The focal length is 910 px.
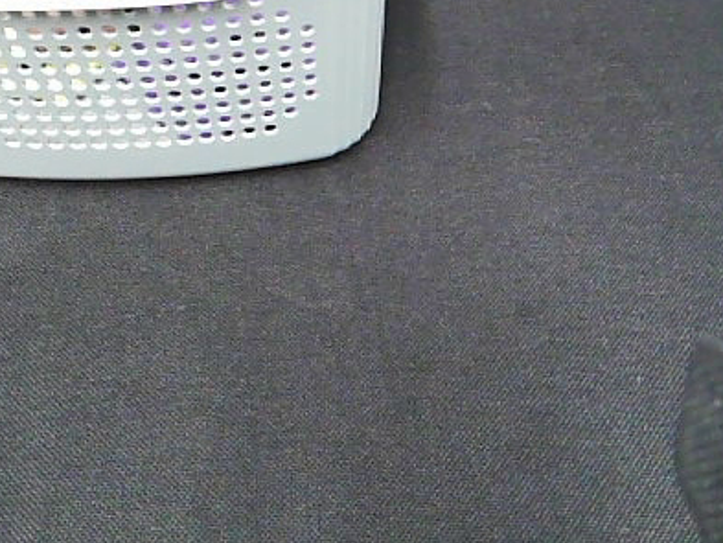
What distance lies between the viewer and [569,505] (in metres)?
0.356

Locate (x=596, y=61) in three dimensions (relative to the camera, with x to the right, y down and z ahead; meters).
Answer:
(0.125, -0.111, 0.479)

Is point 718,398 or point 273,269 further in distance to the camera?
point 273,269

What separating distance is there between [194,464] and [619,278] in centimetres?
19.7

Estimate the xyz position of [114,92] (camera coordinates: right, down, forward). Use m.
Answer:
(-0.105, -0.076, 0.378)

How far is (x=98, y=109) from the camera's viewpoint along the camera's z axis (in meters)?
0.387

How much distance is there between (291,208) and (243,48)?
0.302ft

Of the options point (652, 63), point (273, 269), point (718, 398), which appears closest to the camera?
point (718, 398)

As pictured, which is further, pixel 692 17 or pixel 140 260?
pixel 692 17

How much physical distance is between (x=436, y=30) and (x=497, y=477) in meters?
0.250

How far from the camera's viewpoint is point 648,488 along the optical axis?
1.181ft

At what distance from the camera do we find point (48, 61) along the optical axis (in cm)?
36.0

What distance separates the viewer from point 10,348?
15.44 inches

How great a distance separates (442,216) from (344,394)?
9.9cm

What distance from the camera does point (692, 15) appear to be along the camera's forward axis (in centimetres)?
49.9

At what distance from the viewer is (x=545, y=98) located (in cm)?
46.5

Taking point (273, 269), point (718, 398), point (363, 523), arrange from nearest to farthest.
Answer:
1. point (718, 398)
2. point (363, 523)
3. point (273, 269)

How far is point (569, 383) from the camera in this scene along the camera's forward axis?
0.381 m

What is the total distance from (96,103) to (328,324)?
0.455ft

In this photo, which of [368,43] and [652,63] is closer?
[368,43]

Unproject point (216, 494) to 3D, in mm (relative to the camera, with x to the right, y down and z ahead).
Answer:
(-55, 84, 357)

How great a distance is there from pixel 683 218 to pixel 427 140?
0.407 feet

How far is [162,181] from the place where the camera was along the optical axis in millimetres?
439
